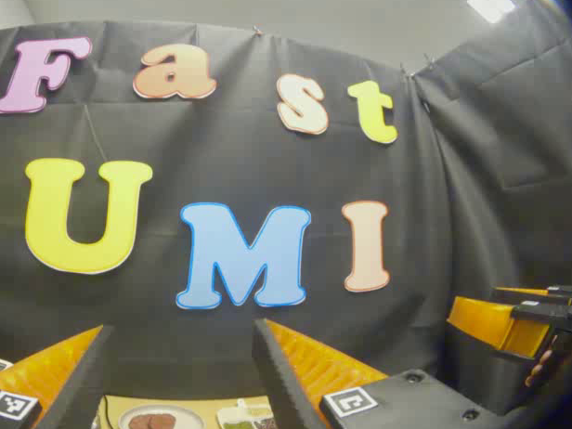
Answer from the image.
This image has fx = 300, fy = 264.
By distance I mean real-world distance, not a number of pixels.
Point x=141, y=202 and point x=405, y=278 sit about 94.6 cm from each other.
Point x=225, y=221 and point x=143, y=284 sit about 28.8 cm from each other.
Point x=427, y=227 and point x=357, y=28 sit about 192.0 cm from each other.
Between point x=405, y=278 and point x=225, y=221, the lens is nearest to point x=225, y=221.
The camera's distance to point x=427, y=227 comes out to 109.9 cm.
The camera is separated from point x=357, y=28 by 196.0 cm.
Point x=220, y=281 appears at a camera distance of 76.6 cm.
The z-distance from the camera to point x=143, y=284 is 67.3 cm.
